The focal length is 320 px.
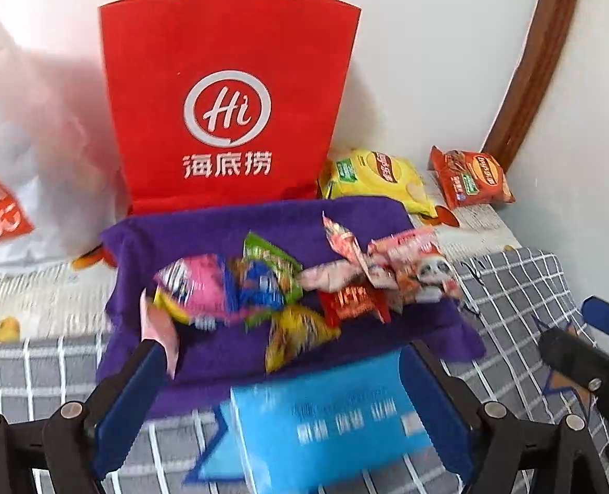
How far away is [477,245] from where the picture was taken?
463 mm

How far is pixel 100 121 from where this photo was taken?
1.050ft

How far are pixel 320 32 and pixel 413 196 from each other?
0.940 ft

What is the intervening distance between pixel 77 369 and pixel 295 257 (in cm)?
26.6

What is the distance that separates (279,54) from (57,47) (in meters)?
0.262

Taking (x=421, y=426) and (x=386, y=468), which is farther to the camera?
(x=386, y=468)

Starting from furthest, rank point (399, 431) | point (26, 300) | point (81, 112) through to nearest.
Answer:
point (81, 112), point (26, 300), point (399, 431)

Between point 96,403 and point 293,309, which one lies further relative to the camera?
point 293,309

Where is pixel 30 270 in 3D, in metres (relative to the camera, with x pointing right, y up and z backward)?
(-0.330, -0.026, -0.282)

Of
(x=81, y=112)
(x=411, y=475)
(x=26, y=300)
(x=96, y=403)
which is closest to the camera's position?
(x=96, y=403)

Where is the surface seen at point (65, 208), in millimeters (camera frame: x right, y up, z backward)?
(-241, 41, -257)

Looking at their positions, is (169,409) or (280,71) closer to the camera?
(169,409)

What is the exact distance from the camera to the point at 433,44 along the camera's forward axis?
0.398 metres

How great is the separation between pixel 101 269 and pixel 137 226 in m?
0.068

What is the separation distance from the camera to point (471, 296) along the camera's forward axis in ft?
1.232

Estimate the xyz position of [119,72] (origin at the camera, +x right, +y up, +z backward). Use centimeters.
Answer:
(-15.7, 15.4, -21.3)

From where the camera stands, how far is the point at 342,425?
7.93 inches

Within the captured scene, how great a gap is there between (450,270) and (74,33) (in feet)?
1.603

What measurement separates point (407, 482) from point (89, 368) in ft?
1.022

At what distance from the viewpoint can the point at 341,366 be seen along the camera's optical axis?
0.800ft

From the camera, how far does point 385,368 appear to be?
238 millimetres

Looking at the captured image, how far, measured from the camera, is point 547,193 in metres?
0.521

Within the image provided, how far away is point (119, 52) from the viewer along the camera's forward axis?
0.199 m
